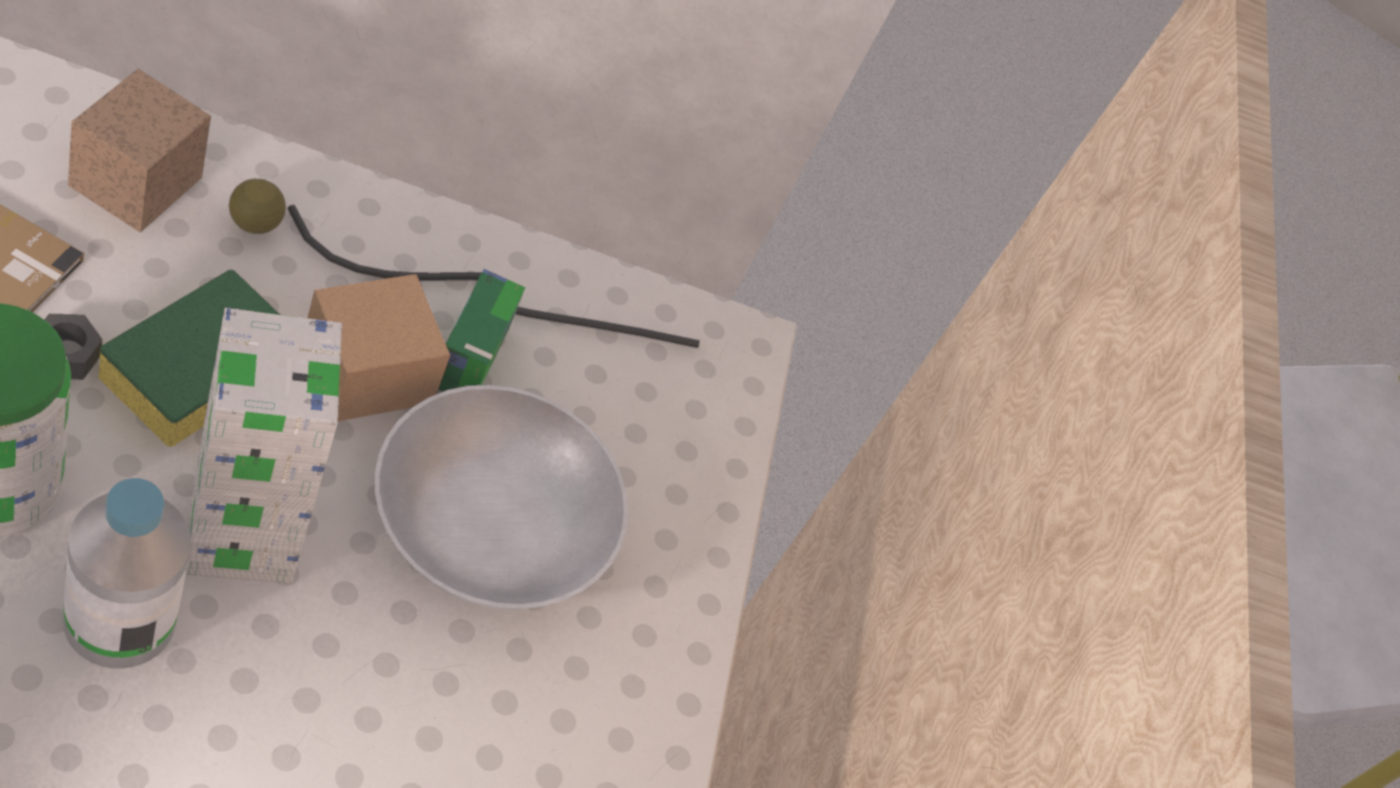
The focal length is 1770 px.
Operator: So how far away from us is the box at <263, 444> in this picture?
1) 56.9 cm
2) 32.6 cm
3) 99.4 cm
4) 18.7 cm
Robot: 3)
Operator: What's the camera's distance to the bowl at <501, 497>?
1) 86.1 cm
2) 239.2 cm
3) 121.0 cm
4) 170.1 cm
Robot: 3)
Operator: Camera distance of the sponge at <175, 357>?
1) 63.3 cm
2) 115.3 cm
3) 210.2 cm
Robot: 2)
